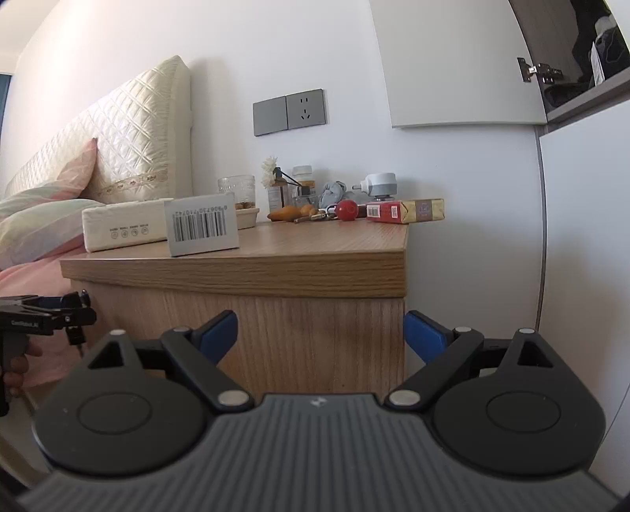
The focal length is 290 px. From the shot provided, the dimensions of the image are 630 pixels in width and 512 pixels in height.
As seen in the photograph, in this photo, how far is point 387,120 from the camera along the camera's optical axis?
1.870 feet

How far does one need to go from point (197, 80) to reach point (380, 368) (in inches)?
32.53

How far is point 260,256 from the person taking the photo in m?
0.164

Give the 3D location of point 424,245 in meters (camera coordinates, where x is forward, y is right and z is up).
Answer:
(0.592, 0.219, -0.004)

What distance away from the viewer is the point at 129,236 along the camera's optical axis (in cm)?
32.8

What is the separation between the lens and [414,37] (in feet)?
1.624

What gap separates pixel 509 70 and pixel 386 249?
1.991ft

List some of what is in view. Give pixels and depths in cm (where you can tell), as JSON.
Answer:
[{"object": "white wardrobe", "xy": [582, 256]}, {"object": "red-gold packet", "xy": [406, 211], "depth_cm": 26.5}, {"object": "plug adapter", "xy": [380, 184], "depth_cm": 53.4}, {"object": "glass", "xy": [238, 192]}, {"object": "tissue pack", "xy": [121, 227], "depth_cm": 32.1}, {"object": "red ball", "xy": [347, 209], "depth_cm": 38.6}]

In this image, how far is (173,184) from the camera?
24.70 inches

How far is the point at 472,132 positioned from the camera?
1.711ft

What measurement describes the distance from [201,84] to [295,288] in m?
0.754

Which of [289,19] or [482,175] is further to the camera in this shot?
[289,19]

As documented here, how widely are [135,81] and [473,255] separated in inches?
37.93

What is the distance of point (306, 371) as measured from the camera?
0.177m

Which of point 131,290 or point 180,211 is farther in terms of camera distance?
point 131,290

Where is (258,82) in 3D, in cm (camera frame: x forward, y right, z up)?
(63.1, -15.1, 39.7)

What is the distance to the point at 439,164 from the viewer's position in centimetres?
55.6

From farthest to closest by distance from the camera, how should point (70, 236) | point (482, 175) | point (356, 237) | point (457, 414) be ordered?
point (482, 175) > point (70, 236) > point (356, 237) > point (457, 414)
